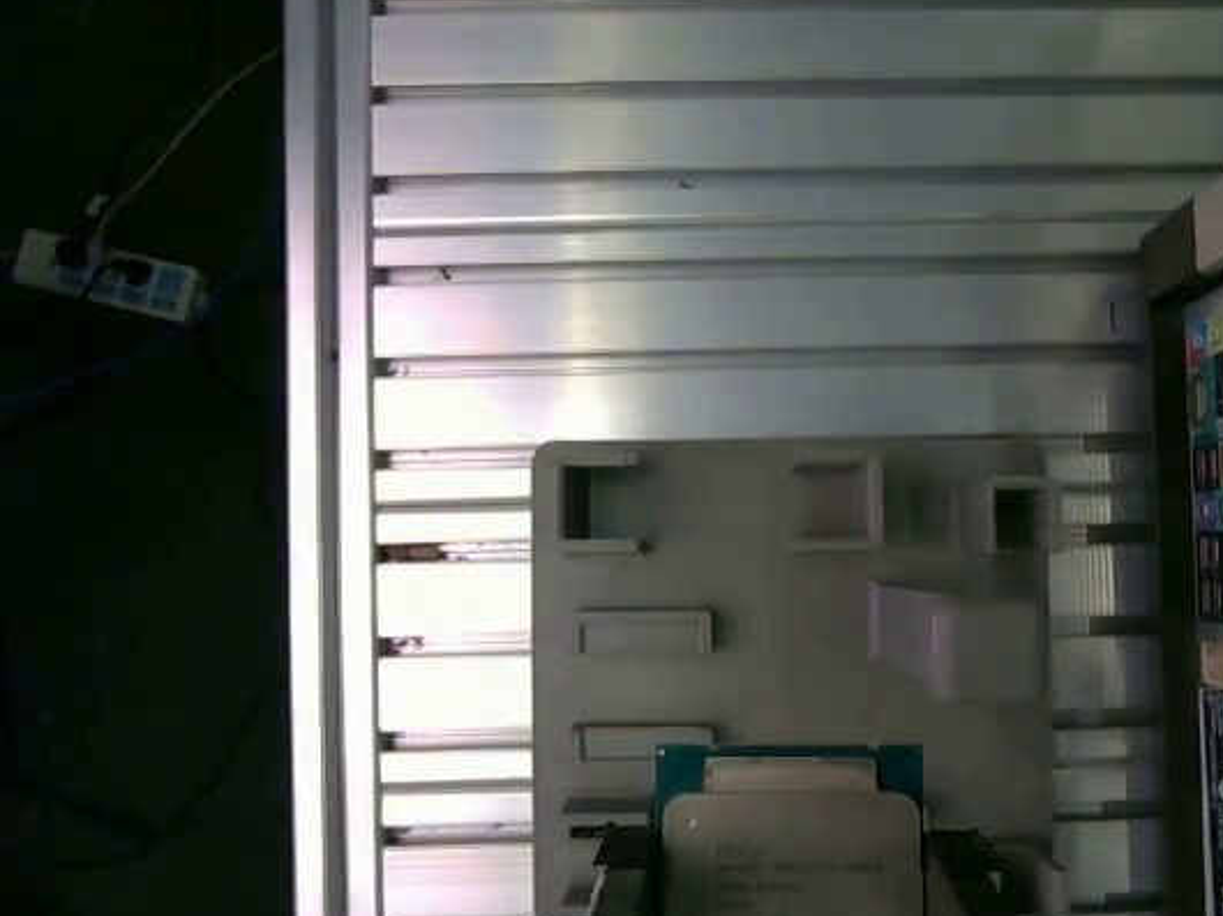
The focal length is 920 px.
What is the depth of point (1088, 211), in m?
0.398
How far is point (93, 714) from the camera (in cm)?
116.4
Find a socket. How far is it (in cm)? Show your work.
Pixel: (171, 296)
Opposite edges: (20, 254), (201, 299)
Size in the image = sqrt((201 - 20)**2 + (299 - 254)**2) = 187 px
Actual size ~ 23.9 cm
Depth = focal length * actual size / size in the image = 920 * 23.9 / 187 = 117.6 cm
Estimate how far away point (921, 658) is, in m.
0.272
